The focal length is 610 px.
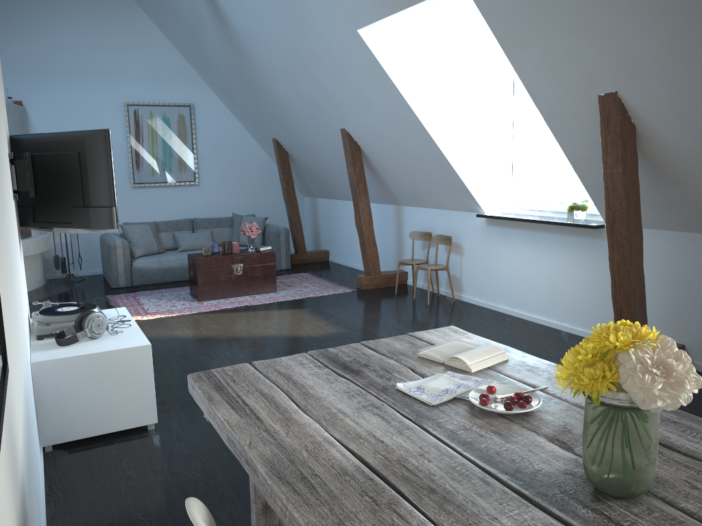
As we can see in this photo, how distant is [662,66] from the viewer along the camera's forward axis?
10.8 ft

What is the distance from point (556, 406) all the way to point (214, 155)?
826 centimetres

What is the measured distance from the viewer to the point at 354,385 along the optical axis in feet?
6.34

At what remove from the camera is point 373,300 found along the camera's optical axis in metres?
6.61

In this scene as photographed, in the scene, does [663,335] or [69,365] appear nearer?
[663,335]

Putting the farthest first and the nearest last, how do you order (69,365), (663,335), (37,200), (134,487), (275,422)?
1. (37,200)
2. (69,365)
3. (134,487)
4. (275,422)
5. (663,335)

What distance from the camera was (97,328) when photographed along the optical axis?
3515mm

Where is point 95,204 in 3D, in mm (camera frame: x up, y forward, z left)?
(360, 3738, 1570)

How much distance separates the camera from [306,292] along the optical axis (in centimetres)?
705

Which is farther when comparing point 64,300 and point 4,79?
point 4,79

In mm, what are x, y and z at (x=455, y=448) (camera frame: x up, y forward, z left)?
(-458, 1495, -257)

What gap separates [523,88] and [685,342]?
6.59 m

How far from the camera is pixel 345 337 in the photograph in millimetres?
5238

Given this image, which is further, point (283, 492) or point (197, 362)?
point (197, 362)

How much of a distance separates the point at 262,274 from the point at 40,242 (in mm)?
3019

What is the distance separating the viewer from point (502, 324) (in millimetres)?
5495

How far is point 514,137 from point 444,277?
952 cm

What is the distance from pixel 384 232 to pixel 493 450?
6.38m

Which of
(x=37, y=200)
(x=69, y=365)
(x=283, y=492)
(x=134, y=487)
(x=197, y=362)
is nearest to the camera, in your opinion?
(x=283, y=492)

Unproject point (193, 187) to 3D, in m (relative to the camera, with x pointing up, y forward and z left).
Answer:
(1.14, 9.18, 2.38)

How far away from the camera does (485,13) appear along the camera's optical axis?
154 inches

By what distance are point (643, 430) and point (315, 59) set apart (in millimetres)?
5466

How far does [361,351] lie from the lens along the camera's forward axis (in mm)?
2288
